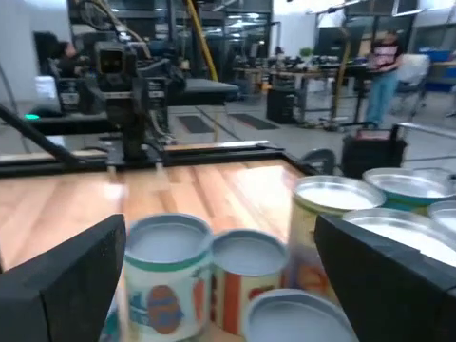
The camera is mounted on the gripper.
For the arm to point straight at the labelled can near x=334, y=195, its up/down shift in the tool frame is 4.8cm down.
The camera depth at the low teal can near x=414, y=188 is 26.0cm.
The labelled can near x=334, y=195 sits 17.4cm from the gripper's fingertips.
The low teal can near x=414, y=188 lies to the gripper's right.
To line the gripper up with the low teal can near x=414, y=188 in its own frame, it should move 17.6cm right and 4.7cm down.
